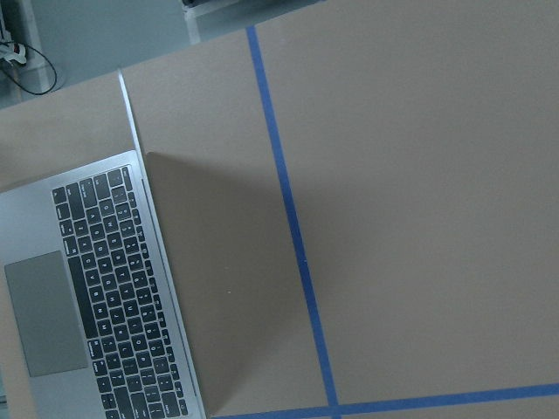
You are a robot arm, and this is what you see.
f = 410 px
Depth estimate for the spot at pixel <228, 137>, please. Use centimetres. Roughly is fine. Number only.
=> 39
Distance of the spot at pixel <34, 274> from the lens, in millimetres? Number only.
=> 446
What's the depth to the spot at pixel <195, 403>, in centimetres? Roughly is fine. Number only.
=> 40
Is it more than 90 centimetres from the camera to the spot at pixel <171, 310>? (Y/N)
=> N
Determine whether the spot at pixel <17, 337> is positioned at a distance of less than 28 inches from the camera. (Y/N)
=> Y
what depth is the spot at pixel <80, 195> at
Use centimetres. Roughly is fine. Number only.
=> 43
